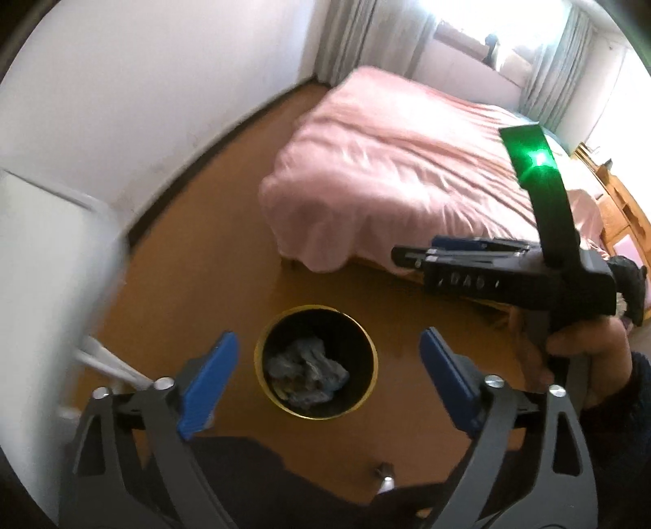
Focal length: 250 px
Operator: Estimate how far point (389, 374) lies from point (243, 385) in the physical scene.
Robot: 44.7 centimetres
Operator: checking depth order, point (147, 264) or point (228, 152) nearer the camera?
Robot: Point (147, 264)
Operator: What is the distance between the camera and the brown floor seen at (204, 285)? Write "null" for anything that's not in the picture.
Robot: 76.1 centimetres
